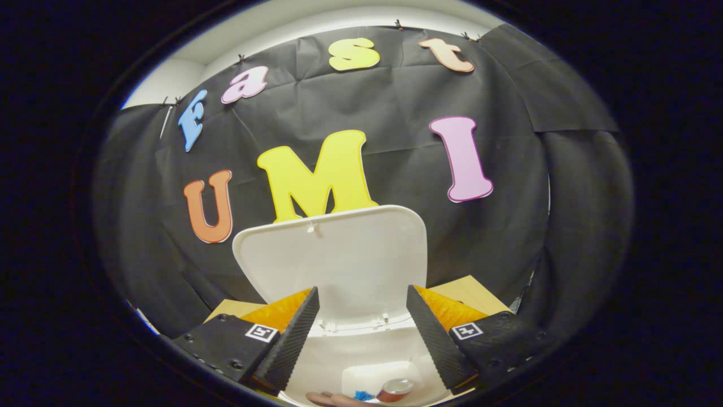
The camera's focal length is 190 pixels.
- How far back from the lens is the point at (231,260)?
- About 536 millimeters.
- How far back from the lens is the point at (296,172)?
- About 498 millimeters.
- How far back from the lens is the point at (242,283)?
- About 552 millimeters.
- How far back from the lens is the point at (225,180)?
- About 498 millimeters.
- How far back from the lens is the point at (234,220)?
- About 517 millimeters.
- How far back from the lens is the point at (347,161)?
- About 497 millimeters.
